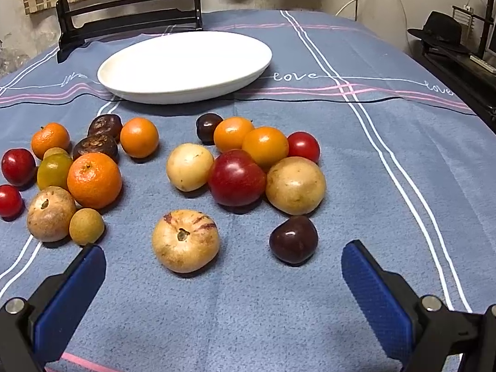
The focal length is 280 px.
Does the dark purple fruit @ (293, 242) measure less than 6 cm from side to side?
yes
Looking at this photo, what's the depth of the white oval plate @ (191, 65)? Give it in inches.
About 16.9 in from the camera.
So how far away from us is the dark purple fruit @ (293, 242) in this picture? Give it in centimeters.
Close to 16.4 cm.
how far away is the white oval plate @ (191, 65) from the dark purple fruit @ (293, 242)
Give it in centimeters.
Best guess: 34.7 cm.
